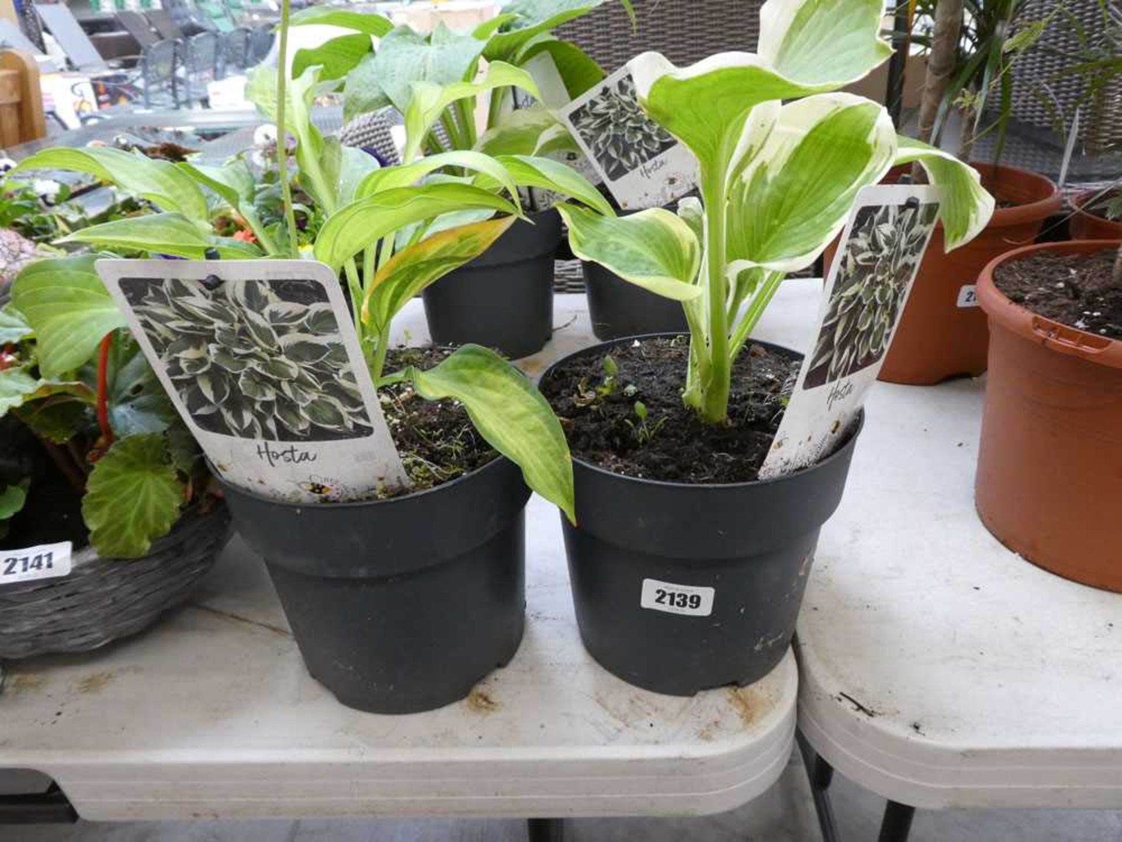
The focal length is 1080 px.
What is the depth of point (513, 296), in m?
1.013
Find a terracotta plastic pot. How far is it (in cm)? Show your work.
Location: (953, 280)
Opposite edges: (904, 380), (1032, 174)
Size in pixels = √((1032 − 904)² + (380 − 174)²) = 243 px
Actual size ≈ 20.8 cm
Distance from the camera = focal length × actual size / size in pixels = 1080 × 20.8 / 243 = 92.4 cm
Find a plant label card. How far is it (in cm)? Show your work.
Location: (263, 372)
Opposite edges: (106, 259), (381, 486)
Size in pixels = √((381 − 106)² + (486 − 259)²) = 357 px
Actual size ≈ 18.3 cm
Distance from the camera = focal length × actual size / size in pixels = 1080 × 18.3 / 357 = 55.4 cm
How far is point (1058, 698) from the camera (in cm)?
63.6
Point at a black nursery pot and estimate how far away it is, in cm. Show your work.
Location: (688, 561)
Opposite edges: (577, 608), (836, 507)
Size in pixels = √((836 − 577)² + (608 − 507)²) = 278 px
Actual size ≈ 15.8 cm
Distance from the camera = focal length × actual size / size in pixels = 1080 × 15.8 / 278 = 61.4 cm
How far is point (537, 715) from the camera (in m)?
0.642
